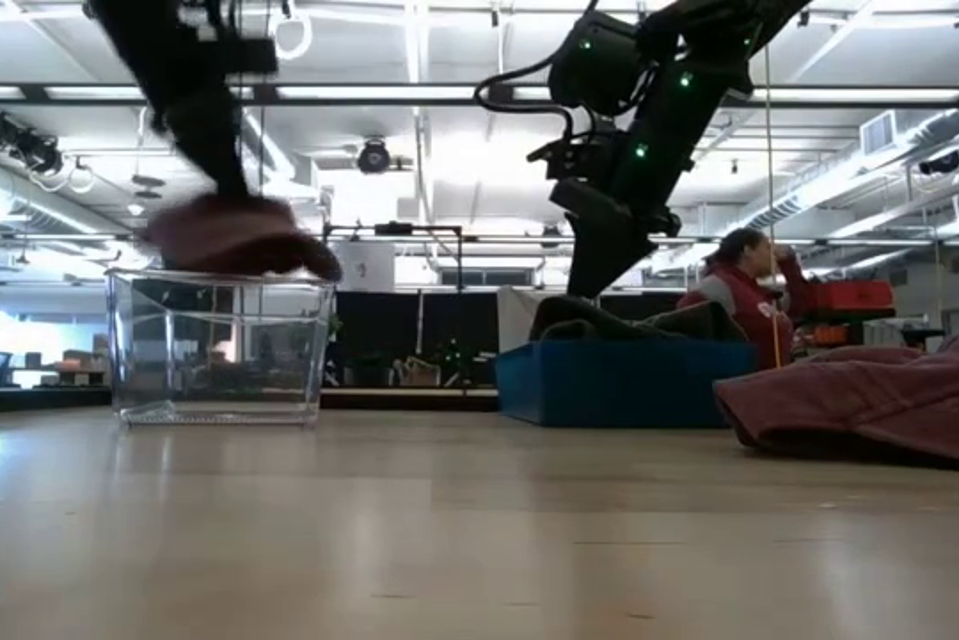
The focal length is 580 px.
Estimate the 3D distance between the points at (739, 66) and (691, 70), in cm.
3.6
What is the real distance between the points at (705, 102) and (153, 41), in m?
0.416
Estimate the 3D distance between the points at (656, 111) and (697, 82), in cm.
3.3
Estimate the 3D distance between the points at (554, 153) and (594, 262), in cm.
9.8
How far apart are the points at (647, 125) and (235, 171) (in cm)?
33.9
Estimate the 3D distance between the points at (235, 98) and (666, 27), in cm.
32.7
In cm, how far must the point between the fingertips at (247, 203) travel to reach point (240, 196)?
1.2
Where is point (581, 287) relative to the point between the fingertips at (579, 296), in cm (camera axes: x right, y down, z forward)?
-0.5, -0.7, -2.7
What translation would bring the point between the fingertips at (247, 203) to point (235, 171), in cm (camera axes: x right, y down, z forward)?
-0.3, -2.2, -2.5
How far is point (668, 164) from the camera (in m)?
0.463
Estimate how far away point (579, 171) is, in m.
0.501
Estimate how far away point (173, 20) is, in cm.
42.9
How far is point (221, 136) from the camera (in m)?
0.469
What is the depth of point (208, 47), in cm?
44.2
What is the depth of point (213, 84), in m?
0.393
